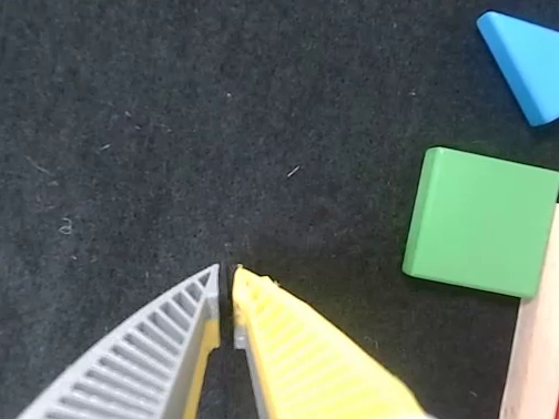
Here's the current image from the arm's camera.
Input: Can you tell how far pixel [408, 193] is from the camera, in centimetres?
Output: 15 cm
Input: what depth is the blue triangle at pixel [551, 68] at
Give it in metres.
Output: 0.14 m
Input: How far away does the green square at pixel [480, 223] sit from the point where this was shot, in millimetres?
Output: 139 mm
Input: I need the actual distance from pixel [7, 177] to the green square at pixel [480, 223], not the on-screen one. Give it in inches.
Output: 5 in
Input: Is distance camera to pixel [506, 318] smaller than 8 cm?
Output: no
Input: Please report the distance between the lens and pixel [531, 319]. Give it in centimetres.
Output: 14 cm
